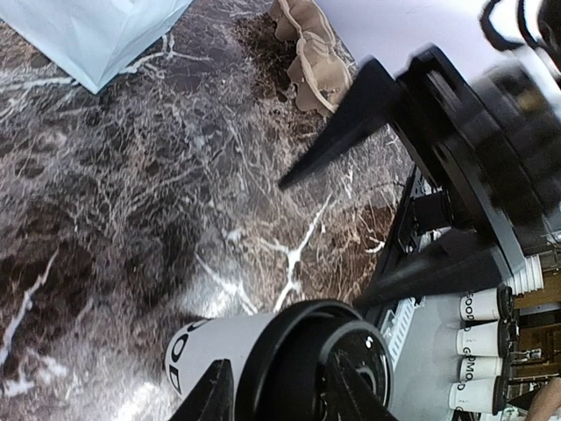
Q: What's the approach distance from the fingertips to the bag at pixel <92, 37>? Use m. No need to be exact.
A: 0.11 metres along the approach axis.
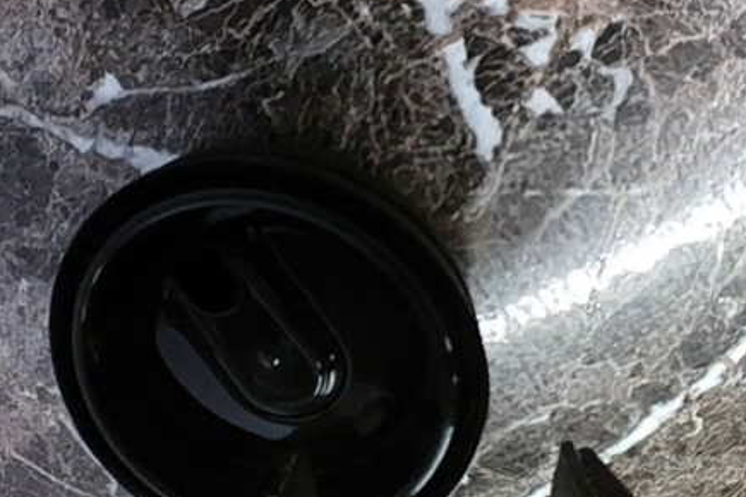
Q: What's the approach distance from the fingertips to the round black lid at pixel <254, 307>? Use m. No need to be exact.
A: 0.03 metres along the approach axis.
